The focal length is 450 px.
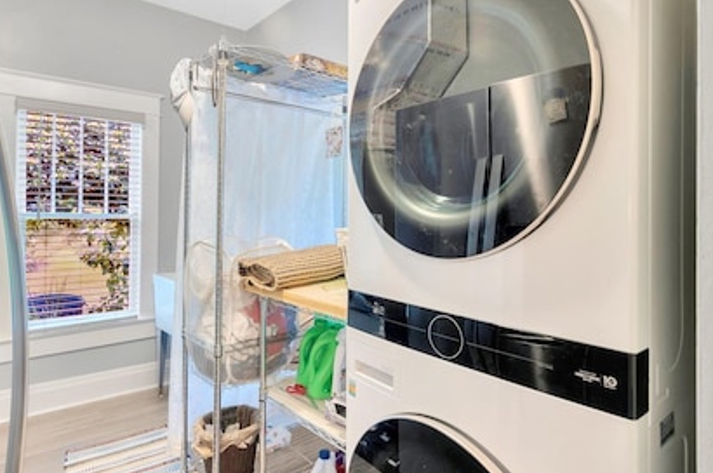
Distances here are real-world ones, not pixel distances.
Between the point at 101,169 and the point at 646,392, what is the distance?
9.98ft

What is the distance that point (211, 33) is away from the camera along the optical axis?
121 inches

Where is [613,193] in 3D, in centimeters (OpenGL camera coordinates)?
(35, 6, -62)

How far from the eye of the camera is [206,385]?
6.18ft

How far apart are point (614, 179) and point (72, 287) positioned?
9.98 ft

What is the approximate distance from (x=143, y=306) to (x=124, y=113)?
1.27 meters

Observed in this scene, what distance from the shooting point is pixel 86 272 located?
279 cm

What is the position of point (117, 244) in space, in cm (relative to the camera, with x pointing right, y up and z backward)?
(-157, -5, -289)

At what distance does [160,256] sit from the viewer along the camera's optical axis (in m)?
3.01

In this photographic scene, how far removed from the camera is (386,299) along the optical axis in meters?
0.95

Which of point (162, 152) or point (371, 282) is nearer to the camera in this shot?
point (371, 282)

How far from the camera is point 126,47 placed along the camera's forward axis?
2.79 m

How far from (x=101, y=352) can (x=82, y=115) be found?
149 cm

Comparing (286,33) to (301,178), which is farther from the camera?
(286,33)

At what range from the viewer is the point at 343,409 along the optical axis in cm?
131

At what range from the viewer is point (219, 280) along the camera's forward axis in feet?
5.14

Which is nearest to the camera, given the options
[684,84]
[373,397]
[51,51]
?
[684,84]

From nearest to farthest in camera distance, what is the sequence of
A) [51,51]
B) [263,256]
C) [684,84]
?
1. [684,84]
2. [263,256]
3. [51,51]

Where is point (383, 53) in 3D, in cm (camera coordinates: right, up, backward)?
(6, 39, -94)

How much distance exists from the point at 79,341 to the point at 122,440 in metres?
0.73

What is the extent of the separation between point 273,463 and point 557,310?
1.89 m

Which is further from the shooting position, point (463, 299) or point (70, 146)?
point (70, 146)

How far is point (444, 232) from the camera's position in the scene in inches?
32.4
